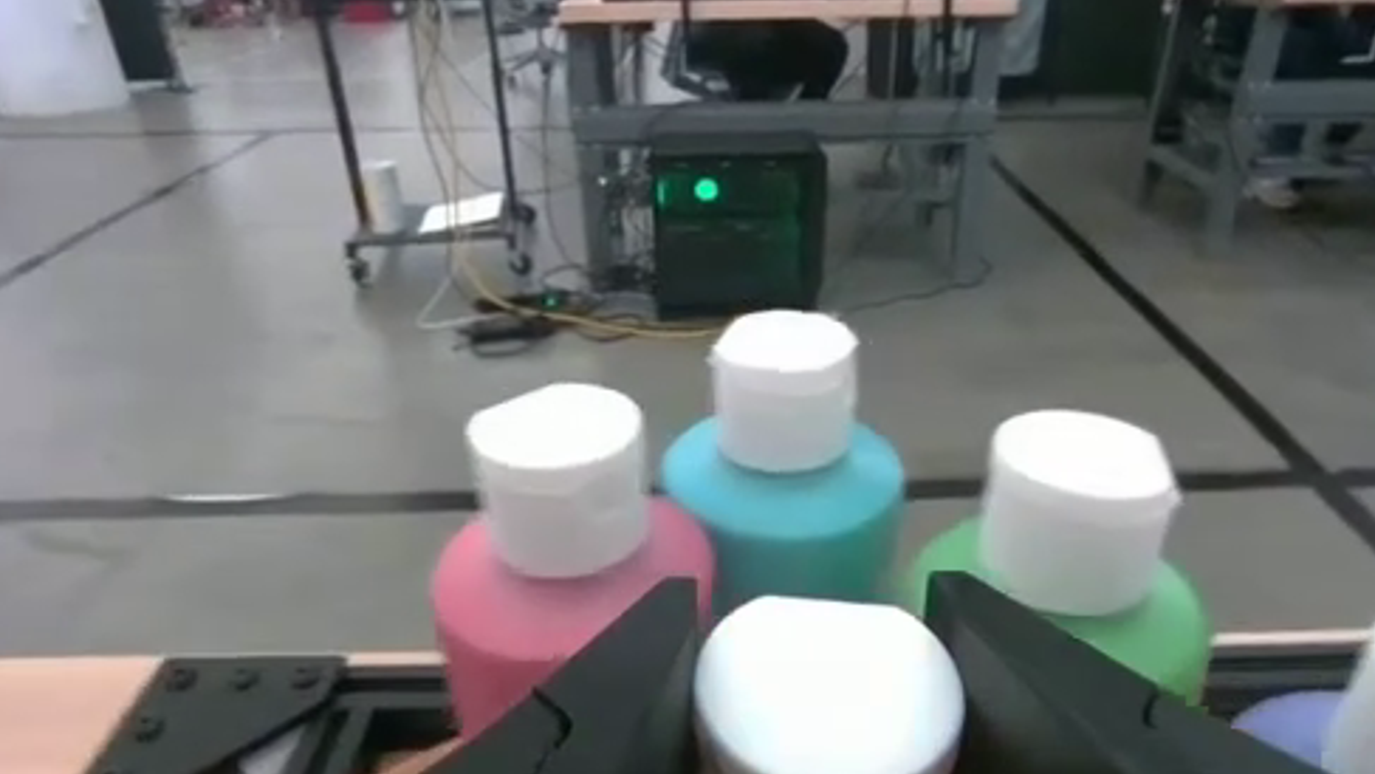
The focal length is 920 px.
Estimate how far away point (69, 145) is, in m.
4.66
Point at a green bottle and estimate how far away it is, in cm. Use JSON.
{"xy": [1063, 535], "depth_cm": 13.6}
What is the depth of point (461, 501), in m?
1.95
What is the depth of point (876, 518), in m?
0.18
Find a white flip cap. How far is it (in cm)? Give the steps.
Pixel: (560, 436)
Opposite edges: (552, 385), (563, 577)
Span in pixels = √((563 − 552)² + (577 − 385)²) = 192 px
Physical span ≈ 3.2 cm
Distance from the camera = focal length × physical span / span in pixels = 920 × 3.2 / 192 = 15.3 cm
